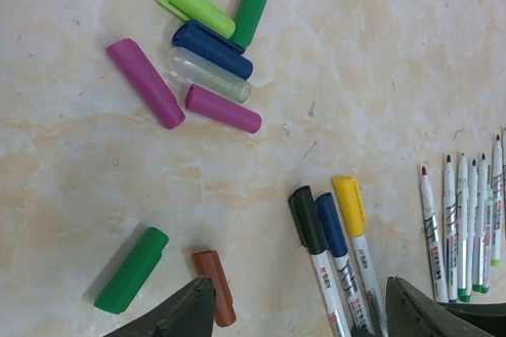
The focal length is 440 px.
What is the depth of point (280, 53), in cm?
25.2
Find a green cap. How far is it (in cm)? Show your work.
Pixel: (121, 289)
Edges: (106, 310), (162, 232)
Size in pixels = sqrt((162 - 106)**2 + (310 - 232)**2) = 96 px
Physical size ~ 4.1 cm
Depth = focal length * physical size / size in pixels = 440 * 4.1 / 96 = 18.8 cm
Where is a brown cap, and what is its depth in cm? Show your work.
Pixel: (209, 256)
Edges: (203, 251), (228, 325)
Size in pixels = sqrt((228 - 203)**2 + (325 - 251)**2) = 78 px
Physical size ~ 4.1 cm
Depth = focal length * physical size / size in pixels = 440 * 4.1 / 78 = 23.1 cm
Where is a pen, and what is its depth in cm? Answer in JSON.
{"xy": [302, 205], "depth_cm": 26.0}
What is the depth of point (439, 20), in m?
0.368
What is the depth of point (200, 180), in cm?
22.1
